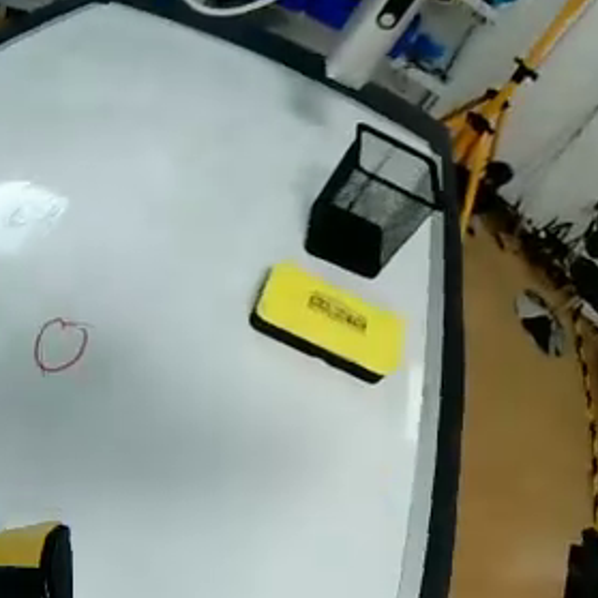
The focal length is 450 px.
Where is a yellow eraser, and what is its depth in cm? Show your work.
Pixel: (303, 311)
Edges: (262, 290), (399, 357)
Apparent size = sqrt((399 - 262)^2 + (357 - 290)^2) = 153 px
Physical size ≈ 10.9 cm
Distance = focal length * physical size / apparent size = 450 * 10.9 / 153 = 32.1 cm
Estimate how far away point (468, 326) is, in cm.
176.8
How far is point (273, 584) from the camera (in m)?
0.229
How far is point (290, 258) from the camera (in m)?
0.369
